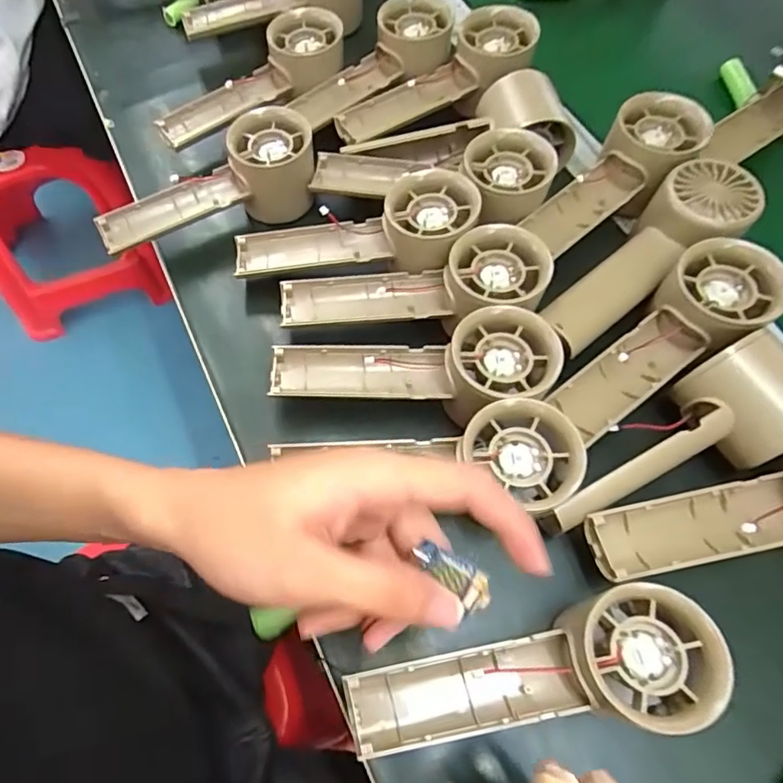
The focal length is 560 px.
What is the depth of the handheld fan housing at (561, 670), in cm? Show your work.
Edge pixels: (342, 684), (731, 653)
True size ≈ 17.4 cm
Apparent size = √((731 − 342)² + (684 − 653)²) = 390 px
Distance from the camera = focal length × true size ÷ apparent size = 560 × 17.4 ÷ 390 = 25.0 cm
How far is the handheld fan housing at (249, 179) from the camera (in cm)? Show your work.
Edge pixels: (96, 219), (312, 179)
True size ≈ 15.4 cm
Apparent size = √((312 − 96)² + (219 − 179)²) = 220 px
Distance from the camera = focal length × true size ÷ apparent size = 560 × 15.4 ÷ 220 = 39.2 cm
